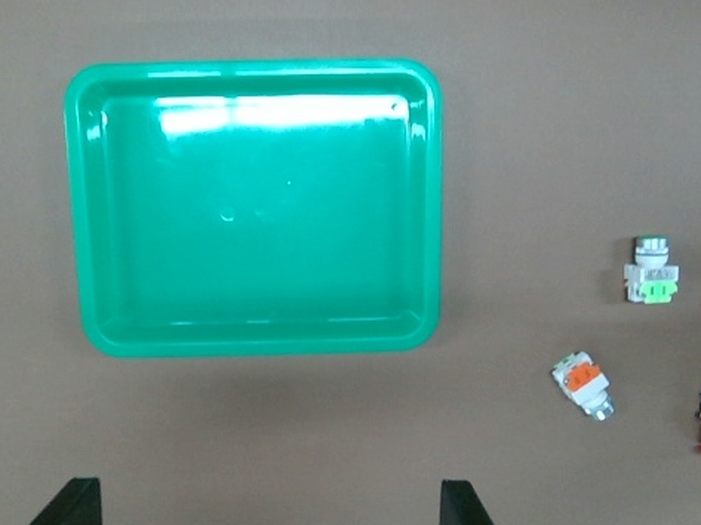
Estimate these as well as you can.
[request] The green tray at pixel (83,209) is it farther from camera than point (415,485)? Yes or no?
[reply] No
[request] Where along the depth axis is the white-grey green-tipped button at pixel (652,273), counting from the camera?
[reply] About 55.9 centimeters
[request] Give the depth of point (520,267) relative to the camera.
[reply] About 57.3 centimeters
